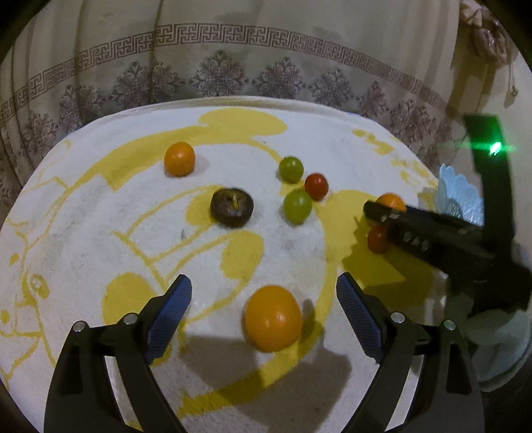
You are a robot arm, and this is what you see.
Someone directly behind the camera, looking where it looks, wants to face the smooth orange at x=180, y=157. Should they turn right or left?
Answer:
left
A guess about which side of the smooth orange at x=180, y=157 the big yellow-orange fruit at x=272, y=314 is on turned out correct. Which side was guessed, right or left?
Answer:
right
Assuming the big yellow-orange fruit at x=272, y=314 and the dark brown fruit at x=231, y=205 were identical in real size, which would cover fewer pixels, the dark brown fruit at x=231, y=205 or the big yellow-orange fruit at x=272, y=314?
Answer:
the dark brown fruit
